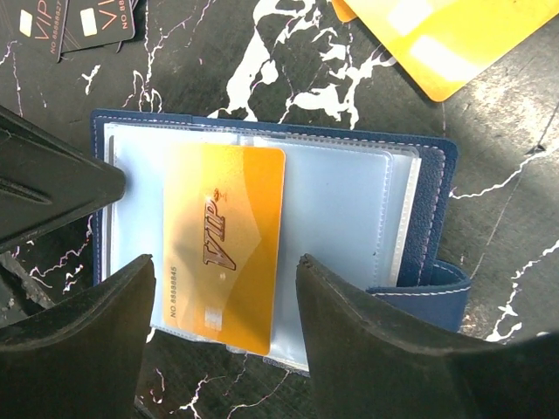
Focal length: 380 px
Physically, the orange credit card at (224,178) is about 3.3 in in length.
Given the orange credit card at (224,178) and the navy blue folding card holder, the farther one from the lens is the orange credit card.
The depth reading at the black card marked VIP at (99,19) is 6.8 in.
